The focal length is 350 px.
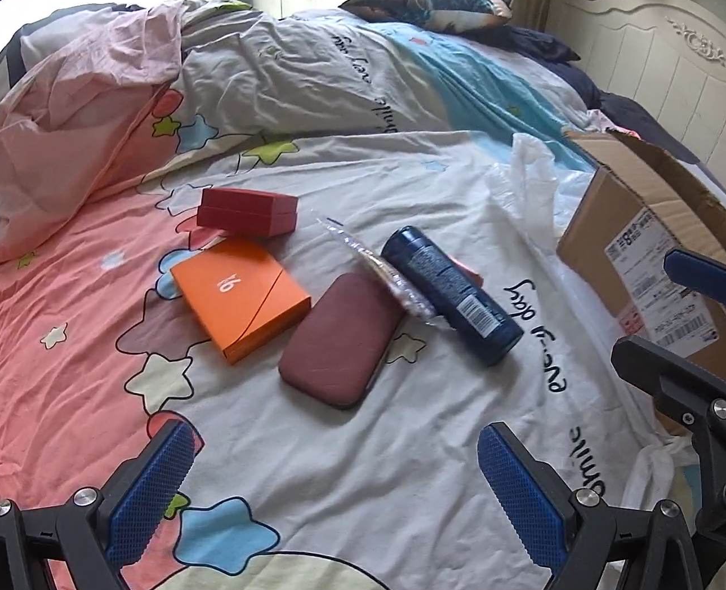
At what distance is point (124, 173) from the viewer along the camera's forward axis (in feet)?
1.166

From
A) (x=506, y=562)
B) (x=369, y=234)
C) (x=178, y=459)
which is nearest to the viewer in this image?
(x=178, y=459)

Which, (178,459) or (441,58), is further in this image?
(441,58)

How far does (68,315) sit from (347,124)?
400 millimetres

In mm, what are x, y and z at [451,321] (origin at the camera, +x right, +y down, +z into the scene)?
(67, 19, 255)

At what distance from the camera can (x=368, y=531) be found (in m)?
0.174

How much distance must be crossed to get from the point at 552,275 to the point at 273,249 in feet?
0.894

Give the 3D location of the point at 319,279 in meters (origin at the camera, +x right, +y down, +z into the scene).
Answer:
(-0.036, -0.013, 0.289)

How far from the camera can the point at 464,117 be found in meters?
0.509

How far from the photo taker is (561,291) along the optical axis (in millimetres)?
303

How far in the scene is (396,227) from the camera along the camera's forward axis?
1.100 ft

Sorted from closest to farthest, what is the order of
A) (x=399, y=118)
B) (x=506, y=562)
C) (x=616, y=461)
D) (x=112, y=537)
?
1. (x=112, y=537)
2. (x=506, y=562)
3. (x=616, y=461)
4. (x=399, y=118)

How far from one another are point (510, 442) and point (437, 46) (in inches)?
26.14

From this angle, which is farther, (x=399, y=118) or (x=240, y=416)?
(x=399, y=118)

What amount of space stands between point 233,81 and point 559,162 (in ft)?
1.672

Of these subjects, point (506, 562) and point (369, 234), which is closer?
point (506, 562)

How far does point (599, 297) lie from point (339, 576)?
0.330m

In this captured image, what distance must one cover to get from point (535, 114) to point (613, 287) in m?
0.418

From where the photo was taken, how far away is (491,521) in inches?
7.11

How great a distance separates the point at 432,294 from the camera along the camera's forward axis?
26.3 centimetres

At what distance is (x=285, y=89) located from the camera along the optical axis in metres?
0.398

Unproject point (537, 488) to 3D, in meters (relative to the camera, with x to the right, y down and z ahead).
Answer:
(0.046, 0.047, 0.070)

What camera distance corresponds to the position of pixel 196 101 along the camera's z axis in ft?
1.214
